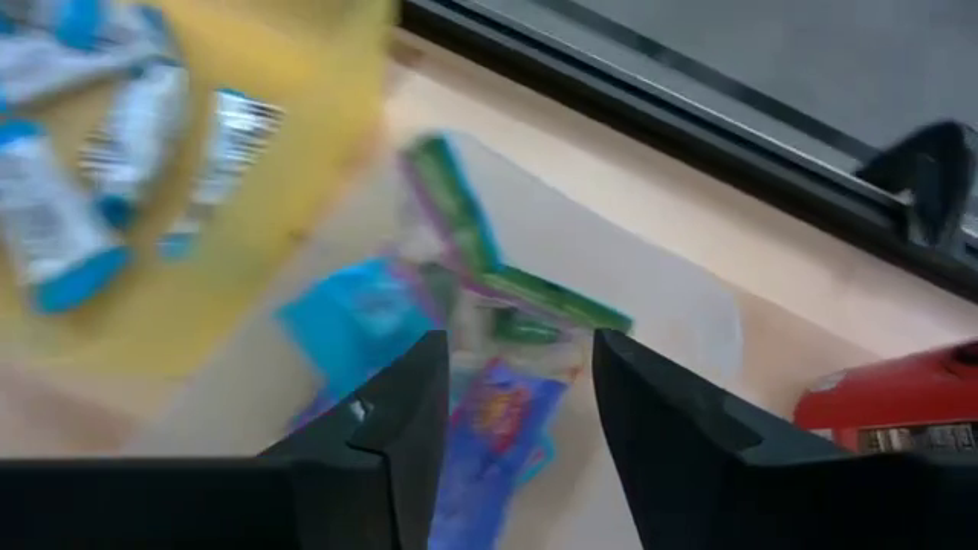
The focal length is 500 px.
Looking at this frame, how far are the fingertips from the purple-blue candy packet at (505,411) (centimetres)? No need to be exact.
7 centimetres.
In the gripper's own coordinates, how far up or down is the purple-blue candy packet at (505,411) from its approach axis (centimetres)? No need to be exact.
5 centimetres down.
